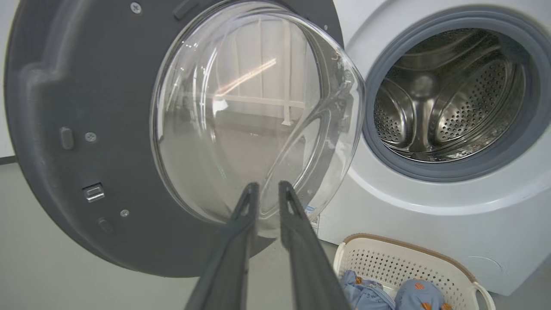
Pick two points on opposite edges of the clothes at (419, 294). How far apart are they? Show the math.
Real span ≈ 9.6 cm
Opposite edges: (396, 294), (442, 294)
Span in pixels = 442 − 396 = 46 px
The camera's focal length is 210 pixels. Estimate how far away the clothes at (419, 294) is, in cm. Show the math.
Depth = focal length × real span ÷ span in pixels = 210 × 9.6 ÷ 46 = 43.8 cm
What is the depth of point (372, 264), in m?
0.552
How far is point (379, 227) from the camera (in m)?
0.551
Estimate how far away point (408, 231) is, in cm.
52.0
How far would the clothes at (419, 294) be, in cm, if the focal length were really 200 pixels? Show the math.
Depth = focal length × real span ÷ span in pixels = 200 × 9.6 ÷ 46 = 41.7 cm
